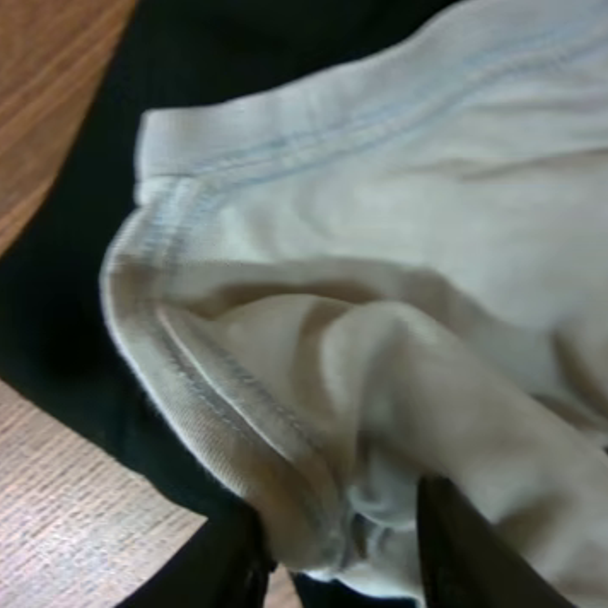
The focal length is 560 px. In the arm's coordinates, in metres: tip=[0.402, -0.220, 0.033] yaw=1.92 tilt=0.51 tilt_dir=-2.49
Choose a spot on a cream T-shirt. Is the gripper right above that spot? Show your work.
Cream T-shirt: pixel (578, 250)
Going straight down, the gripper lands at: (355, 487)
Error right in the picture ≈ 0.042 m
Error up in the picture ≈ 0.045 m
Picture right, in the arm's axes = (cos(yaw), sin(yaw)) = (cos(1.92), sin(1.92)) = (-0.342, 0.940)
Picture up, in the arm's axes = (-sin(yaw), cos(yaw)) = (-0.940, -0.342)
Move = error right · picture right + error up · picture up = 0.042 · (-0.342, 0.940) + 0.045 · (-0.940, -0.342) = (-0.057, 0.024) m
New position = tip + move = (0.402, -0.220) + (-0.057, 0.024) = (0.345, -0.196) m
Length of the move = √((-0.057)² + 0.024²) = 0.062 m
Lined up (within 0.02 m)? 0.062 ≥ 0.02, so no
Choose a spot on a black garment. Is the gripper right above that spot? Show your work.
Black garment: pixel (64, 318)
Going straight down, the gripper lands at: (355, 487)
Error right in the picture ≈ -0.081 m
Error up in the picture ≈ 0.032 m
Picture right, in the arm's axes = (cos(yaw), sin(yaw)) = (cos(1.92), sin(1.92)) = (-0.342, 0.940)
Picture up, in the arm's axes = (-sin(yaw), cos(yaw)) = (-0.940, -0.342)
Move = error right · picture right + error up · picture up = -0.081 · (-0.342, 0.940) + 0.032 · (-0.940, -0.342) = (-0.002, -0.087) m
New position = tip + move = (0.402, -0.220) + (-0.002, -0.087) = (0.400, -0.307) m
Length of the move = √((-0.002)² + (-0.087)²) = 0.087 m
Lined up (within 0.02 m)? 0.087 ≥ 0.02, so no
